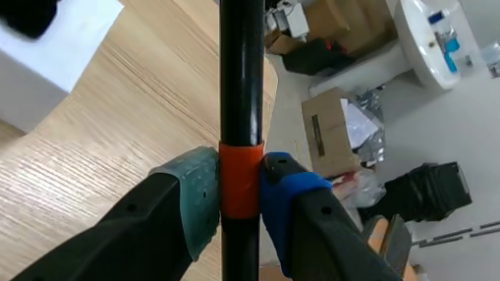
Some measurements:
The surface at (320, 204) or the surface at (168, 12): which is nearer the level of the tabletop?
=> Of the surface at (320, 204) and the surface at (168, 12), the surface at (168, 12) is lower.
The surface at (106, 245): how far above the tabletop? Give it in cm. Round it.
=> Measured up from the tabletop, the surface at (106, 245) is at 25 cm.
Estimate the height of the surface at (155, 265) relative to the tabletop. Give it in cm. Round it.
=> Measured up from the tabletop, the surface at (155, 265) is at 25 cm.
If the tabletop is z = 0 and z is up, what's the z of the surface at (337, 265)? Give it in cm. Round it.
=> The surface at (337, 265) is 29 cm above the tabletop.
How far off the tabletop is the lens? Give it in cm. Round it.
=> The lens's height over the tabletop is 32 cm.
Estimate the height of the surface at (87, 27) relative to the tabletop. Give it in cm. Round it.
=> The surface at (87, 27) is 8 cm above the tabletop.
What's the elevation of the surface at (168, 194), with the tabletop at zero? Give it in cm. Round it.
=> Relative to the tabletop, the height of the surface at (168, 194) is 25 cm.
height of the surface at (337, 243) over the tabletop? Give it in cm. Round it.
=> Relative to the tabletop, the height of the surface at (337, 243) is 28 cm.
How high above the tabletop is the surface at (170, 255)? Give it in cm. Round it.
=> Measured up from the tabletop, the surface at (170, 255) is at 24 cm.
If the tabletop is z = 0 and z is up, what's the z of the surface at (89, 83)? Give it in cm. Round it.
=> Relative to the tabletop, the height of the surface at (89, 83) is 0 cm.
